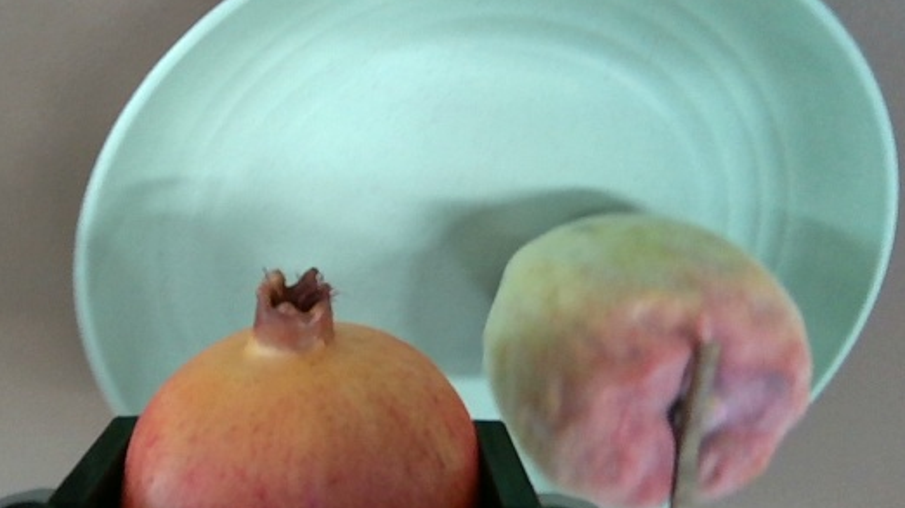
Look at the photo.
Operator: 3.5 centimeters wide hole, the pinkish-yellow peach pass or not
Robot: No
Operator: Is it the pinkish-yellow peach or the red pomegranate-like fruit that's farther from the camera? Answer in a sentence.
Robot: Depth comparison of the pinkish-yellow peach and the red pomegranate-like fruit: the farther is the pinkish-yellow peach.
